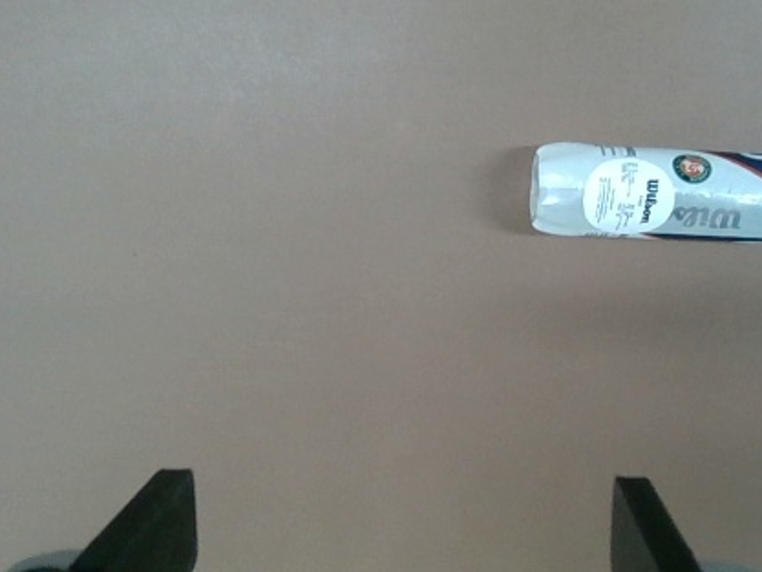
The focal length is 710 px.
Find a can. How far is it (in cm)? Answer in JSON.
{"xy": [600, 190], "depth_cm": 54.3}
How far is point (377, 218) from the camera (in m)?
0.625
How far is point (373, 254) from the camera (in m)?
0.631
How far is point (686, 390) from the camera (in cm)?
65.0
